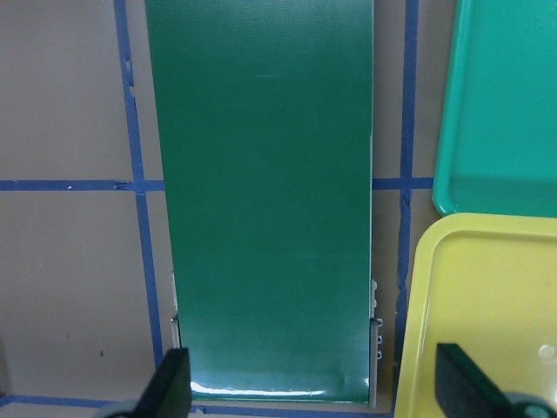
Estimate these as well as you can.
Question: Gripper tips nearest to the yellow tray at <484, 293> or the green tray at <264, 82>?
Answer: Of the yellow tray at <484, 293> and the green tray at <264, 82>, the fingers are closer to the green tray.

